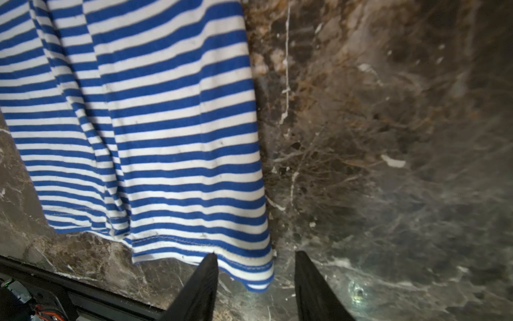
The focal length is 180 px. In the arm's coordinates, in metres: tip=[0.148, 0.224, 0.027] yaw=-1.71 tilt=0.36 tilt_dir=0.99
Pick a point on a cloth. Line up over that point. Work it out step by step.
Cloth: pixel (127, 92)
Where the gripper would land: (263, 246)
Gap right in the picture ≈ -0.088 m
Gap up in the picture ≈ 0.080 m
Picture right, in the arm's axes = (cos(yaw), sin(yaw)) = (cos(-1.71), sin(-1.71)) = (-0.139, -0.990)
Picture up, in the arm's axes = (-sin(yaw), cos(yaw)) = (0.990, -0.139)
Move = gap right × picture right + gap up × picture up = -0.088 × (-0.139, -0.990) + 0.080 × (0.990, -0.139) = (0.091, 0.076) m
Target = tip + move = (0.148, 0.224) + (0.091, 0.076) = (0.239, 0.300) m
Distance to move = √(0.091² + 0.076²) = 0.119 m
Lined up already (within 0.02 m)? 0.119 ≥ 0.02, so no
